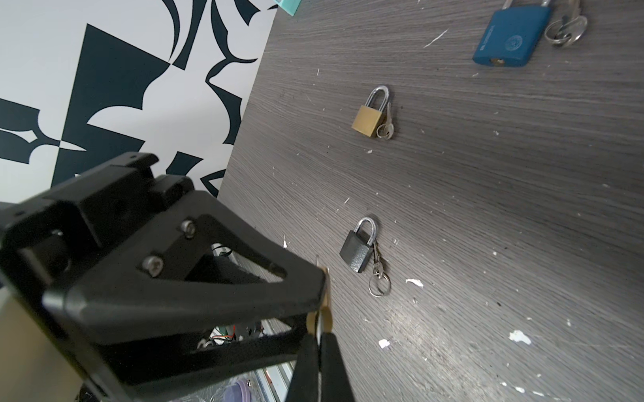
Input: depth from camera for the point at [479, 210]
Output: about 0.200 m
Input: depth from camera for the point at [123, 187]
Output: about 0.106 m
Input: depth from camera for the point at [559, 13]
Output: about 0.182 m
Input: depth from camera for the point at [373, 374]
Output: about 0.243 m
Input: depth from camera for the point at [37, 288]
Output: about 0.089 m
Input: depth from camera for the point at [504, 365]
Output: about 0.174 m
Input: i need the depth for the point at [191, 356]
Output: about 0.108 m
